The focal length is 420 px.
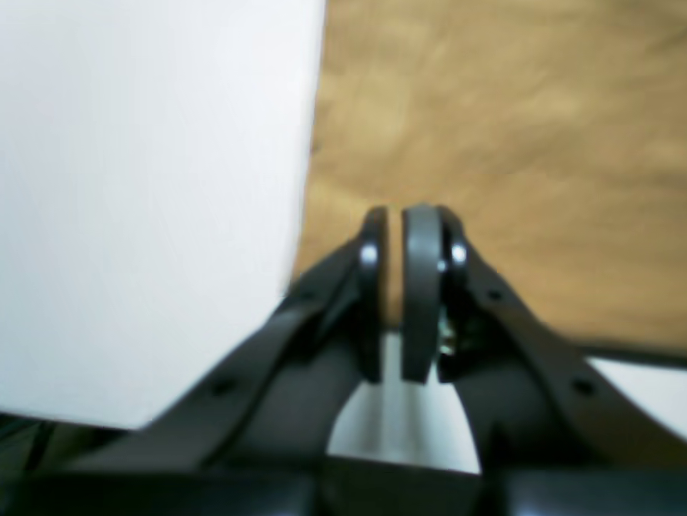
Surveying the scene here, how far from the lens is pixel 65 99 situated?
190 mm

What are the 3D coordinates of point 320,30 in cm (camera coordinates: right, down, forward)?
(-0.8, -8.6, 16.1)

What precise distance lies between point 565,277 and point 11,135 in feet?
0.761

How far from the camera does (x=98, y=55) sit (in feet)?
0.611

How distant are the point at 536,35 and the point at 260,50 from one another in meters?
0.103

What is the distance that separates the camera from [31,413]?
0.191 metres

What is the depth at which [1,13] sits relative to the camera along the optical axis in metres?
0.200

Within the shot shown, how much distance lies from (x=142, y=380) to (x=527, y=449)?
15.7 centimetres

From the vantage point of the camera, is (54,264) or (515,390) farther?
(54,264)

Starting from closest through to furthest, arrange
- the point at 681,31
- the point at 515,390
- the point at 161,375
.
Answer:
the point at 515,390 < the point at 681,31 < the point at 161,375

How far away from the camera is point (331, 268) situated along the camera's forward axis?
0.098 m

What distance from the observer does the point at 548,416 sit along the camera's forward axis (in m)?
0.057

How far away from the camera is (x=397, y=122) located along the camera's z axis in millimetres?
154

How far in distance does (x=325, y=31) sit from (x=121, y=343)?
14.5cm

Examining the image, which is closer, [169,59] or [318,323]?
[318,323]

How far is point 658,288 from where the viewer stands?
0.128 metres

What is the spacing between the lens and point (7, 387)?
0.637 ft

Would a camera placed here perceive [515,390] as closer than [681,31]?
Yes

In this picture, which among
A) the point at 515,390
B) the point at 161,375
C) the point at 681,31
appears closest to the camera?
the point at 515,390

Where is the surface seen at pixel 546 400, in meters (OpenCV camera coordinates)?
(0.030, 0.021, 0.058)

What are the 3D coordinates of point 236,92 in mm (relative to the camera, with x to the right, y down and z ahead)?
(-40, -64, 169)

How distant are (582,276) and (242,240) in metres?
0.126

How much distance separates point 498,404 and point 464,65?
0.122 m
